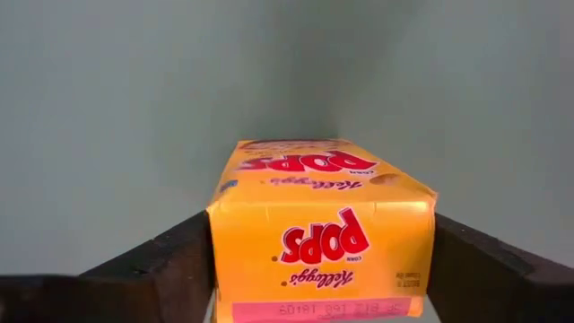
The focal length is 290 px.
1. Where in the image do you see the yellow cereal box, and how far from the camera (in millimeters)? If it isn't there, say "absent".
<324, 234>, 81 mm
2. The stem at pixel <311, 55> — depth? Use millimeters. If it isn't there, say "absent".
absent
